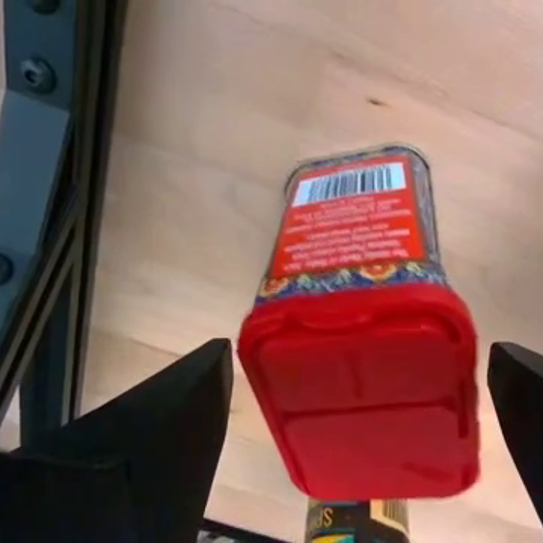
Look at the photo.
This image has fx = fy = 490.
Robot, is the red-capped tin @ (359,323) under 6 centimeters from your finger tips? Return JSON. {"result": true}
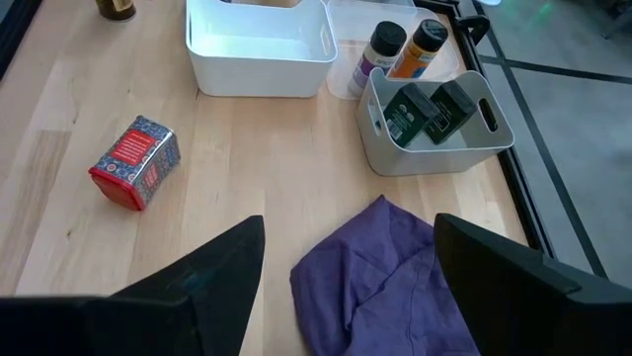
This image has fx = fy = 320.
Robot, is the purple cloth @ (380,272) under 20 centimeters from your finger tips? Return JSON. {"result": false}
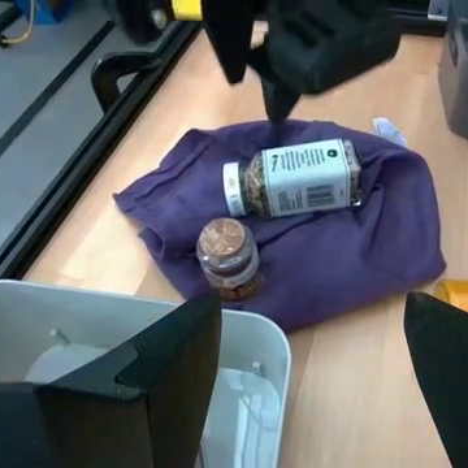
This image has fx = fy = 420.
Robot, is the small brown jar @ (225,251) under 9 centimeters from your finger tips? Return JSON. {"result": false}
